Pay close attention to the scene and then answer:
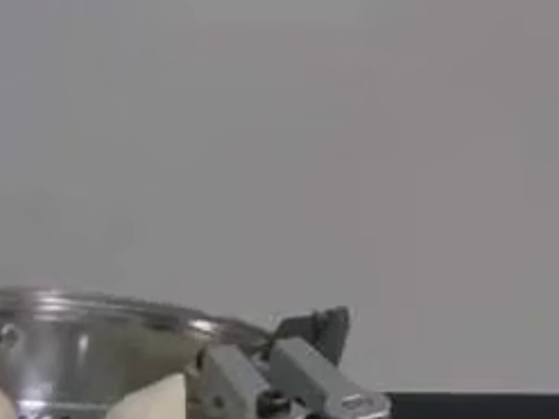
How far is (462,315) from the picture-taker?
0.598 m

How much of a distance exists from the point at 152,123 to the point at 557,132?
428 millimetres

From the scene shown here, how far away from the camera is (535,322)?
560 mm

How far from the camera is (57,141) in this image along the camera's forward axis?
0.897 meters

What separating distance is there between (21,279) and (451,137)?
0.534 metres

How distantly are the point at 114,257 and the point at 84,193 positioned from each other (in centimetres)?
8.1

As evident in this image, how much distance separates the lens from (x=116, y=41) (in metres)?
0.853

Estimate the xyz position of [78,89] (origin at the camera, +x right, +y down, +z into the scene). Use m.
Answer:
(-0.212, -0.133, 0.883)

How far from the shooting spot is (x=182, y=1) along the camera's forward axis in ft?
2.629

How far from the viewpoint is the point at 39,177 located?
0.911 meters

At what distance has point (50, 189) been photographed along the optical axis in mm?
898

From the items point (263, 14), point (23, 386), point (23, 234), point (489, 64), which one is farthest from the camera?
point (23, 234)

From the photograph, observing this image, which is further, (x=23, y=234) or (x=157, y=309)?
(x=23, y=234)

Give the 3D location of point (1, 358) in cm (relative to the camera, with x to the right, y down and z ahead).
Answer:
(-16.5, 9.0, 52.0)

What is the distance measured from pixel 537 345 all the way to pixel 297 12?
37.6 centimetres

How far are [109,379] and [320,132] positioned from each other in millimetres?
278

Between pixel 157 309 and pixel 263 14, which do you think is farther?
pixel 263 14

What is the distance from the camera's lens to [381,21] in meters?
0.658

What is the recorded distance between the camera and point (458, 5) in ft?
2.012

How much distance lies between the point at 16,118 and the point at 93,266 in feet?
0.691

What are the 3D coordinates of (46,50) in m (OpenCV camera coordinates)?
(-0.254, -0.180, 0.917)

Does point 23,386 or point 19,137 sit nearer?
point 23,386

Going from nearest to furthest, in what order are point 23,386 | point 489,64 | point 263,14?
1. point 23,386
2. point 489,64
3. point 263,14
